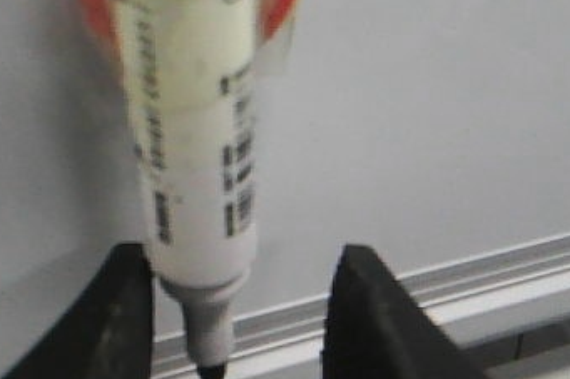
[request] What left-right and up-down translation of the end effector aligns it with the marker at (184, 35), leaving depth alone (inches)?
[reply] left by 0.2 inches, then up by 1.7 inches
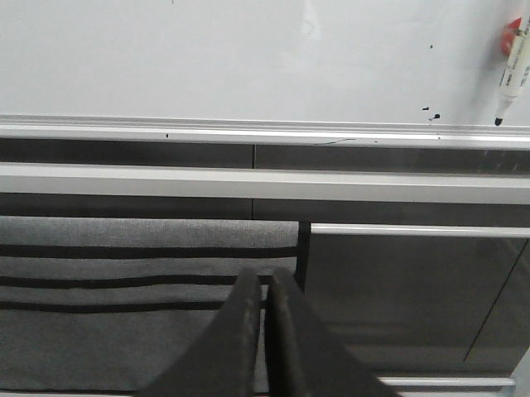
[request] What left-right and up-down translation of the end effector aligns it with the marker at (513, 78), leaving depth alone (inches)?
[reply] right by 6.7 inches, then up by 1.5 inches
